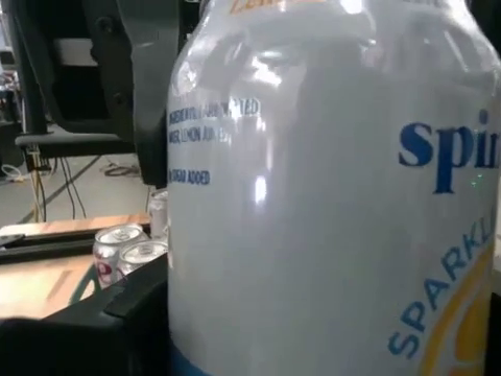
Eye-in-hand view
Query: Reading the image from left to right, which do you come to first, the silver can seen at x=121, y=235 or the white can seen at x=337, y=119?
Result: The silver can.
Query: Under the convention that brightness falls off with distance from the lens in a depth image, which object shows up more dimly, the white can seen at x=337, y=119 or the silver can seen at x=121, y=235?
Result: The silver can.
Query: Suppose someone pokes the white can seen at x=337, y=119 so it slides right in the picture; does it go toward the centre or away from the centre of the frame?
Result: Away from the centre.
